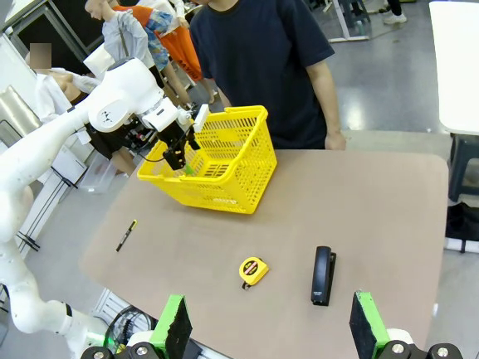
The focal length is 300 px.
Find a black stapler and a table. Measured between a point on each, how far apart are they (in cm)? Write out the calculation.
Black stapler: at (323, 274), depth ≈ 57.5 cm
Table: at (373, 208), depth ≈ 66.4 cm
Gap across the image ≈ 18.8 cm
Depth gap = 66.4 − 57.5 = 8.9 cm
Total distance = √(gap across the image² + depth gap²) = √(18.8² + 8.9²) = 20.8 cm
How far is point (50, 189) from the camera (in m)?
3.369
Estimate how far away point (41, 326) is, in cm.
66.6
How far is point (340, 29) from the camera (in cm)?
329.8
